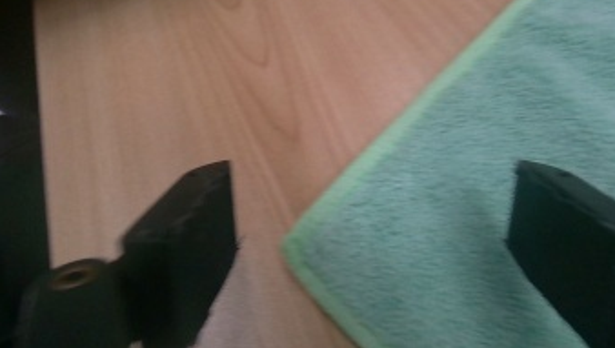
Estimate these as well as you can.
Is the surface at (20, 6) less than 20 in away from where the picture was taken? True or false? True
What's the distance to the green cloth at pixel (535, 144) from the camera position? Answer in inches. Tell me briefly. 5.0 in or so.
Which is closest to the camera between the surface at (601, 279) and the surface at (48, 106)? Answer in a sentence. The surface at (601, 279) is nearer.
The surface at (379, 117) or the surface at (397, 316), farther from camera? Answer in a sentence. The surface at (379, 117) is deeper.
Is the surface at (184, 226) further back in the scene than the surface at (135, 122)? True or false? False
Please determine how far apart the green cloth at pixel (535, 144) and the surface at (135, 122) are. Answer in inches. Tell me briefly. Roughly 6.1 in.
